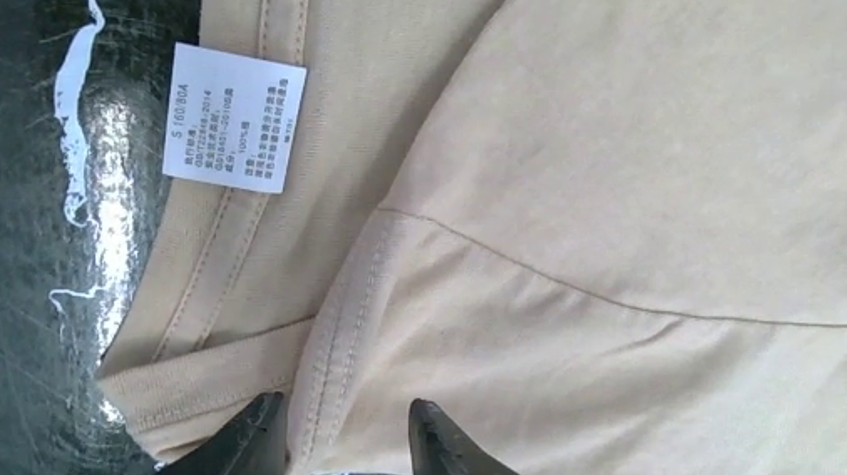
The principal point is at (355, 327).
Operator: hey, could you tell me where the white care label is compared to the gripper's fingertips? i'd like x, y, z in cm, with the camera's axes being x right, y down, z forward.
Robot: -2.8, -7.1, 0.9
